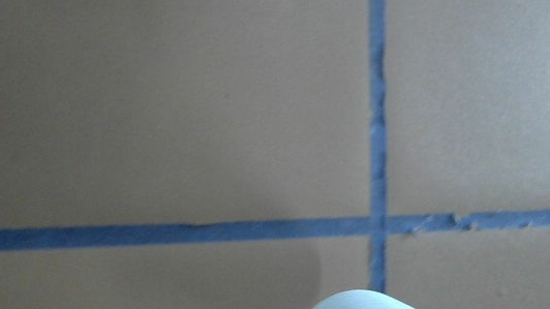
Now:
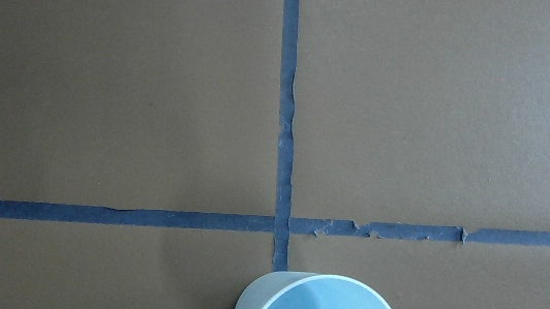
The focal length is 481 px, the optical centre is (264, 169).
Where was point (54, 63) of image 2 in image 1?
[4, 114]
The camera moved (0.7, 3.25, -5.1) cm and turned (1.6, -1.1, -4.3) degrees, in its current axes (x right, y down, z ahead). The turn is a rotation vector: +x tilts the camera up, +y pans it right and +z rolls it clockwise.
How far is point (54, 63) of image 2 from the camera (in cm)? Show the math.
Match in image 1: (4, 114)
Lens distortion: small
With the camera's turn undone = (4, 114) rotated by (-1.6, 1.1, 4.3) degrees = (21, 109)
Shift in y = 109 − 63 = 46 px
Pixels from centre = 109 − 169 = -60 px
Depth = (focal length × move down − pixels from centre × move ahead) ÷ shift = (481 × 3.25 − (-60) × (-5.1)) ÷ 46 = (1563.25 − 306) ÷ 46 = 1257.25 ÷ 46 = 27.3 cm
